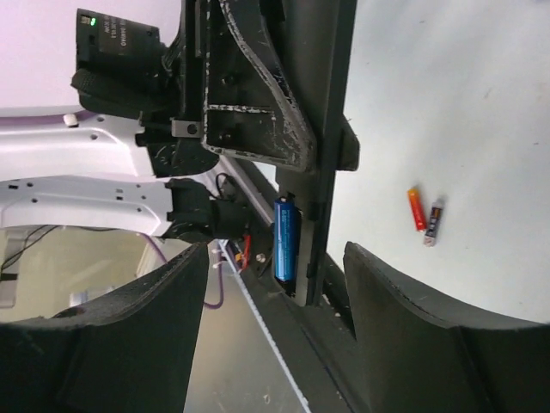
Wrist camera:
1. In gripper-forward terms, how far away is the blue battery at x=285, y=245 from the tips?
0.008m
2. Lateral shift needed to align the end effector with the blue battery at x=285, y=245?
Right 0.005m
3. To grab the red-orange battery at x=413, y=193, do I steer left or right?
Right
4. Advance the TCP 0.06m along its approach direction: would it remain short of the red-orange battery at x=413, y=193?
Yes
